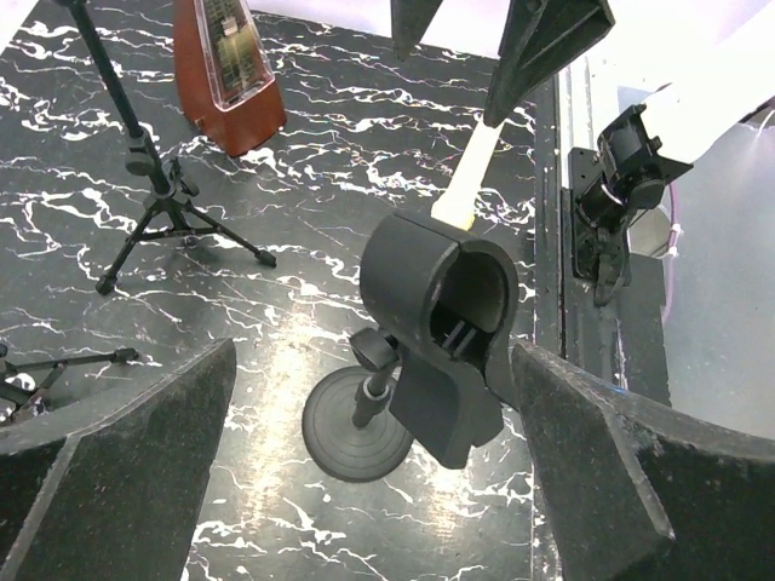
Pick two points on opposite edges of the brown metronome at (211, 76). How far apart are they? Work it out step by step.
True span ≈ 11.0 cm
Opposite edges: (177, 85), (268, 62)
Span in the image = √((268 − 177)² + (85 − 62)²) = 94 px
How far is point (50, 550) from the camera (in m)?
0.067
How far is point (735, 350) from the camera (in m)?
0.549
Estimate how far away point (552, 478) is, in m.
0.115
